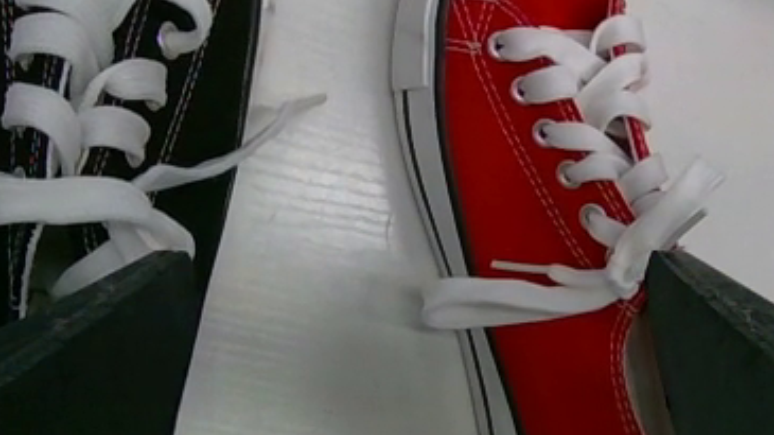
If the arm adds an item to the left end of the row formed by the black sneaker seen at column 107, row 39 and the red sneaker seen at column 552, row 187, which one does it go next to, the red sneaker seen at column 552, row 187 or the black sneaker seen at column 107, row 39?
The black sneaker
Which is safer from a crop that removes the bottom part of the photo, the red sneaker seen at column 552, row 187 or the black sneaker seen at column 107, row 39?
The black sneaker
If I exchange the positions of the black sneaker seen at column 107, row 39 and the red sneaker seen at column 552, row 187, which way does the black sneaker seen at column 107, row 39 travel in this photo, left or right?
Right
